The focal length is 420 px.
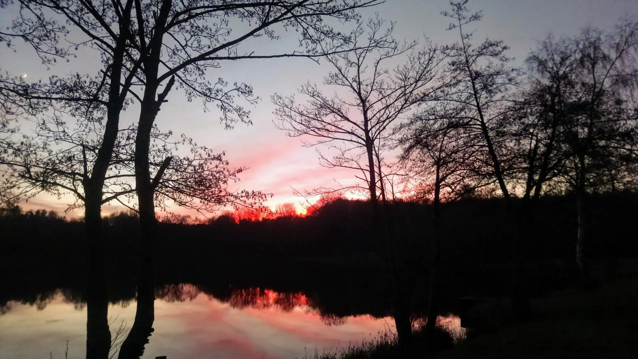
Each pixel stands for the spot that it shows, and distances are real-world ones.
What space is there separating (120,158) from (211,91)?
1809mm

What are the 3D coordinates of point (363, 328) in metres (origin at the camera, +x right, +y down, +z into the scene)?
(1.92, 6.40, 17.98)

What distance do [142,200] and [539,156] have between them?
911 centimetres

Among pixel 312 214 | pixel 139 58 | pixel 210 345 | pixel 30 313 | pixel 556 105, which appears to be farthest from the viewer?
pixel 30 313

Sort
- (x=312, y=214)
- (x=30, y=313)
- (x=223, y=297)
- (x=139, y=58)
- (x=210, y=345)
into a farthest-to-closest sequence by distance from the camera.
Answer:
(x=223, y=297) > (x=30, y=313) > (x=210, y=345) > (x=312, y=214) > (x=139, y=58)

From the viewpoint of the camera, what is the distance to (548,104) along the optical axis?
10.3 metres

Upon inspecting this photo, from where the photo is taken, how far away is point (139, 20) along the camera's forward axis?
618 cm

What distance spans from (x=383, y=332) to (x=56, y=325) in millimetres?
14807

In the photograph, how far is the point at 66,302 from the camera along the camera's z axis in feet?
81.4

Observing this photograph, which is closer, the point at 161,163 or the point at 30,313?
the point at 161,163

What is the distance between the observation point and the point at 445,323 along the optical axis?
1606 cm

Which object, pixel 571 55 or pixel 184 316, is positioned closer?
pixel 571 55

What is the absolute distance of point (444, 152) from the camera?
10922 mm

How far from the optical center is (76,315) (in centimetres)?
2158

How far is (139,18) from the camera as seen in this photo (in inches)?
243

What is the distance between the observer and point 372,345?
11.1 meters

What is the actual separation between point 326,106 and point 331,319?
43.8 ft

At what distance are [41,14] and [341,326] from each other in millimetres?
16956

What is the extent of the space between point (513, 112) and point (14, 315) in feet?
78.8

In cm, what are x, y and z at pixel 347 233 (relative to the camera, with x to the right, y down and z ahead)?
(327, 616, 4756)

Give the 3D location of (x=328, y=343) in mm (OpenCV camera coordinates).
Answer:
(371, 6180, 15844)

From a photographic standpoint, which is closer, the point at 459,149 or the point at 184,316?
the point at 459,149

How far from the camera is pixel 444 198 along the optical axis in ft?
37.5
